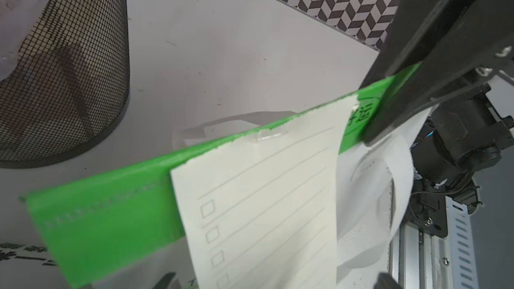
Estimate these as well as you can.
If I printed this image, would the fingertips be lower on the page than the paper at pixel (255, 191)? yes
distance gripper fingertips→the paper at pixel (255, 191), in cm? 2.7 cm
